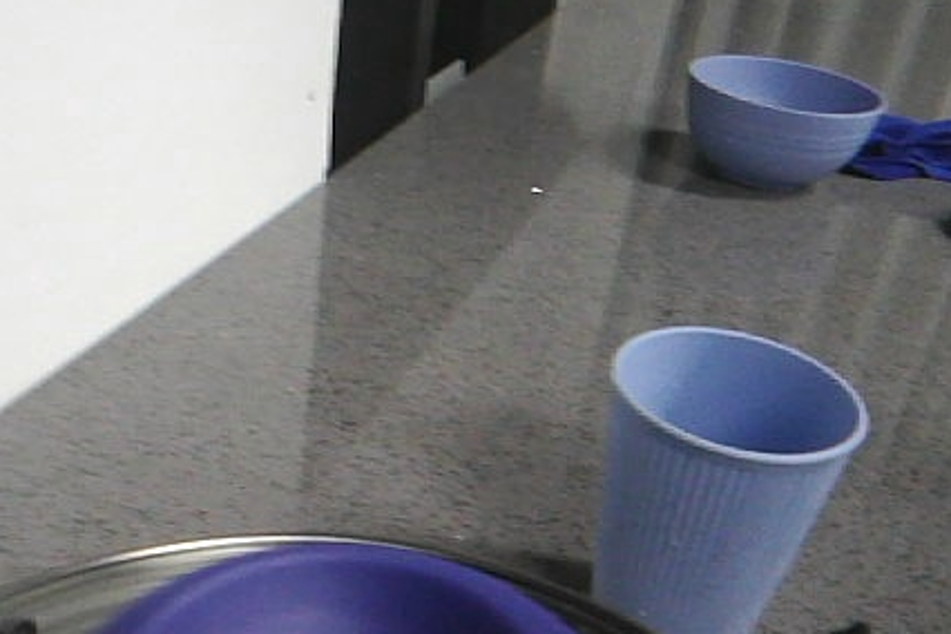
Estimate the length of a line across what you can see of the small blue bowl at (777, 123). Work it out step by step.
Actual size ≈ 13.1 cm
Opposite edges: (687, 114), (869, 134)
Size in pixels = √((869 − 687)² + (134 − 114)²) = 183 px
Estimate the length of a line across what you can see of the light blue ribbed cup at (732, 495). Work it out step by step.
Actual size ≈ 7.2 cm
Opposite edges: (609, 425), (805, 537)
Size in pixels = √((805 − 609)² + (537 − 425)²) = 226 px
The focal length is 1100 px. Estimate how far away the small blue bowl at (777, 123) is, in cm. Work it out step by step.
Distance from the camera = focal length × actual size ÷ size in pixels = 1100 × 13.1 ÷ 183 = 78.7 cm
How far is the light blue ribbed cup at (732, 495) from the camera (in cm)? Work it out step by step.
Distance from the camera = focal length × actual size ÷ size in pixels = 1100 × 7.2 ÷ 226 = 35.0 cm
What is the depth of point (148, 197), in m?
0.552
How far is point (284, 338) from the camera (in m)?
0.569
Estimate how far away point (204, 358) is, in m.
0.541
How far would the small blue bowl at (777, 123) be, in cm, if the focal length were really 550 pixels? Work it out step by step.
Distance from the camera = focal length × actual size ÷ size in pixels = 550 × 13.1 ÷ 183 = 39.4 cm
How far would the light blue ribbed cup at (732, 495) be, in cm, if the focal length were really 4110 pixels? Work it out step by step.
Distance from the camera = focal length × actual size ÷ size in pixels = 4110 × 7.2 ÷ 226 = 130.9 cm
